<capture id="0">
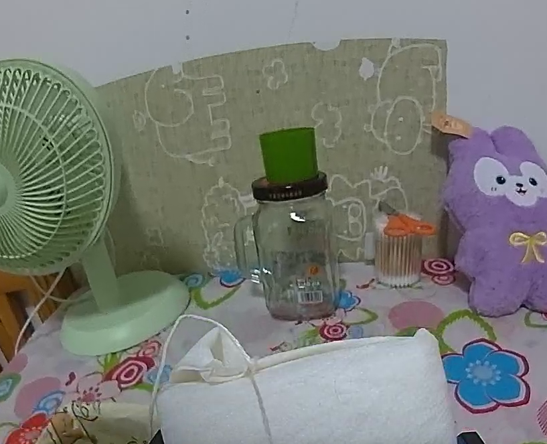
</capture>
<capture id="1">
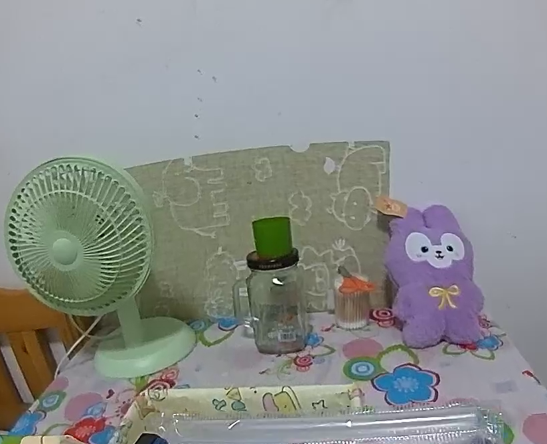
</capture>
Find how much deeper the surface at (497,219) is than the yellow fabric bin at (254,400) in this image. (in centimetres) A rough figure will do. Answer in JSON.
{"value_cm": 31}
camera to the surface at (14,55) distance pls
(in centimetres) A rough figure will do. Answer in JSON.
{"value_cm": 63}
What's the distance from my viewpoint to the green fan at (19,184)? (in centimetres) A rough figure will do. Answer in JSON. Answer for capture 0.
{"value_cm": 30}
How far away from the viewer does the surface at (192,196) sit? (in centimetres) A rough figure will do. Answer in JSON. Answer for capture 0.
{"value_cm": 54}
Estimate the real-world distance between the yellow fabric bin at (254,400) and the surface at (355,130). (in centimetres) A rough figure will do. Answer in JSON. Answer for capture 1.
{"value_cm": 45}
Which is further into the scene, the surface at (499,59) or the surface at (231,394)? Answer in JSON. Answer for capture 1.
{"value": "surface at (499,59)"}
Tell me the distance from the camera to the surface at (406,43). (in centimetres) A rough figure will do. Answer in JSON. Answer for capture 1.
{"value_cm": 59}
